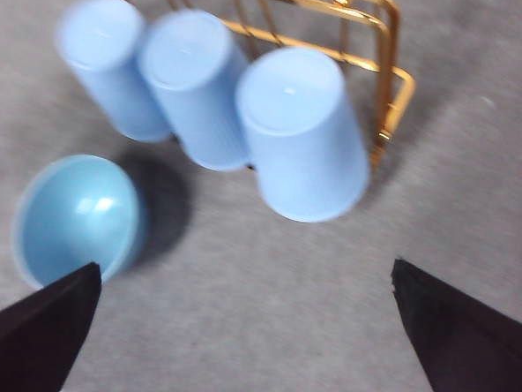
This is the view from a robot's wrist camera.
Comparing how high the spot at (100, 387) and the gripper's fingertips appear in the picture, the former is lower.
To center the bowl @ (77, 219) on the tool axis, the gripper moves 16.5 cm to the left and 10.4 cm down.
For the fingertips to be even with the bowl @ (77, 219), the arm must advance 24.3 cm.
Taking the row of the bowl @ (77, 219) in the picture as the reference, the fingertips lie below it.
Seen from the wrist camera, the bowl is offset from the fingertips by 16.5 cm to the left.
